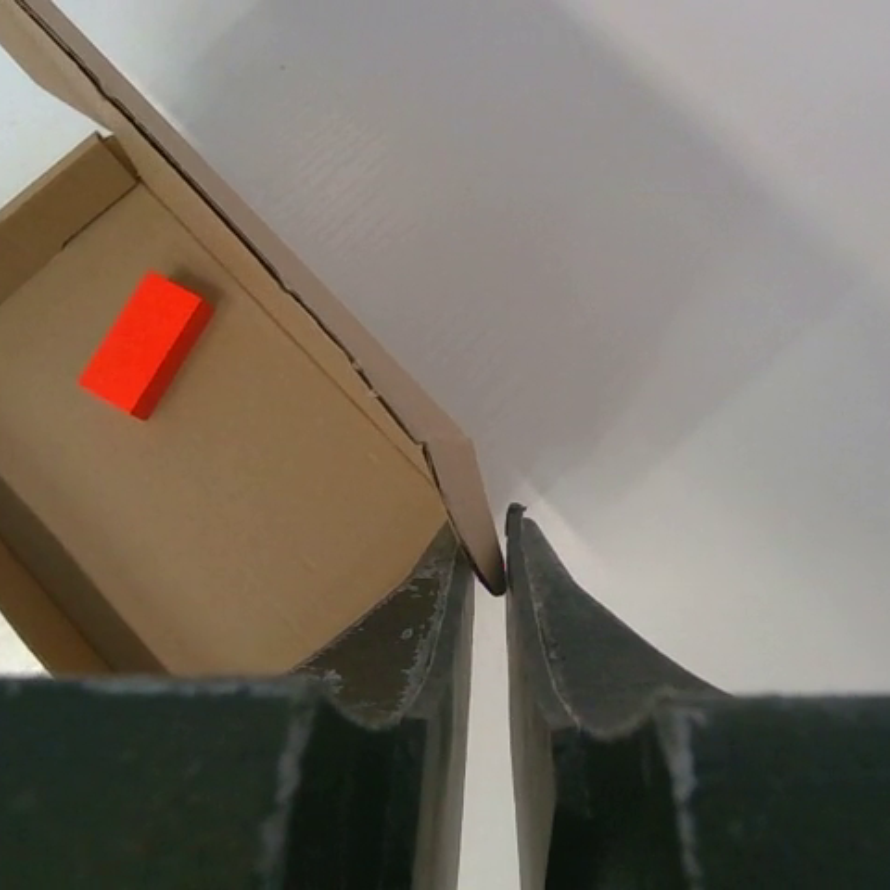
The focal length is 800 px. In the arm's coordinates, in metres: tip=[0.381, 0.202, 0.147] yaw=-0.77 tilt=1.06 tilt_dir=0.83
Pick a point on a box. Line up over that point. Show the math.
Box: at (182, 542)
Going straight down, the gripper lands at: (511, 558)
Gap right in the picture ~ -0.120 m
Gap up in the picture ~ 0.006 m
Picture right, in the arm's axes = (cos(yaw), sin(yaw)) = (cos(-0.77), sin(-0.77)) = (0.718, -0.696)
Picture up, in the arm's axes = (-sin(yaw), cos(yaw)) = (0.696, 0.718)
Move = gap right * picture right + gap up * picture up = -0.120 * (0.718, -0.696) + 0.006 * (0.696, 0.718) = (-0.082, 0.088) m
Target = tip + move = (0.381, 0.202) + (-0.082, 0.088) = (0.299, 0.290) m
Length of the move = sqrt((-0.082)**2 + 0.088**2) = 0.120 m
Lined up to begin with (within 0.02 m)? 0.120 >= 0.02, so no
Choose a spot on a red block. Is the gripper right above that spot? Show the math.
Red block: at (145, 347)
Going straight down, the gripper lands at: (511, 558)
Gap right in the picture ~ -0.132 m
Gap up in the picture ~ 0.076 m
Picture right, in the arm's axes = (cos(yaw), sin(yaw)) = (cos(-0.77), sin(-0.77)) = (0.718, -0.696)
Picture up, in the arm's axes = (-sin(yaw), cos(yaw)) = (0.696, 0.718)
Move = gap right * picture right + gap up * picture up = -0.132 * (0.718, -0.696) + 0.076 * (0.696, 0.718) = (-0.042, 0.146) m
Target = tip + move = (0.381, 0.202) + (-0.042, 0.146) = (0.339, 0.348) m
Length of the move = sqrt((-0.042)**2 + 0.146**2) = 0.152 m
Lined up (within 0.02 m)? 0.152 >= 0.02, so no
